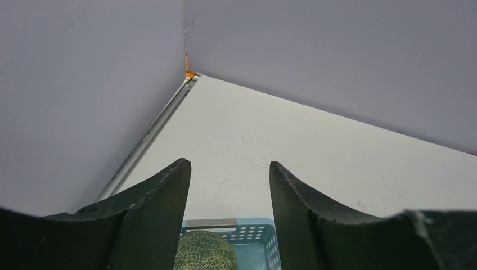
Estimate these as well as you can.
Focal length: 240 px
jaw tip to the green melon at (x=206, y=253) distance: 0.22m
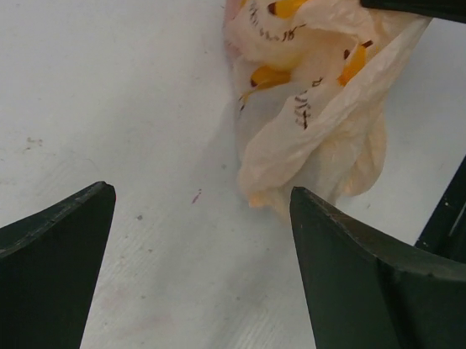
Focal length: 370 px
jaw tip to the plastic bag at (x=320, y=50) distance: 0.14m
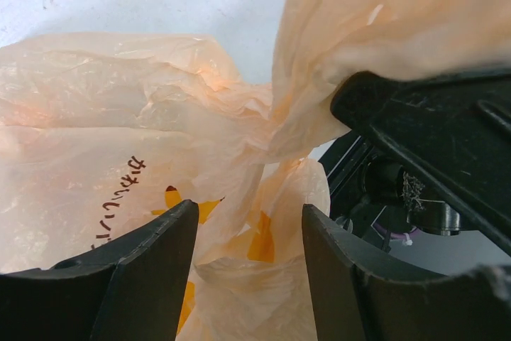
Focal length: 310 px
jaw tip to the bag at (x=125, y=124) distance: 0.11m
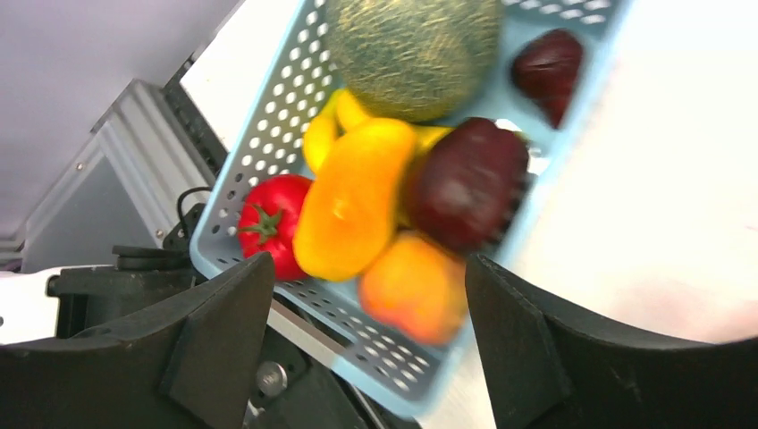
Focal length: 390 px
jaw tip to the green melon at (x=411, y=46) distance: 0.13m
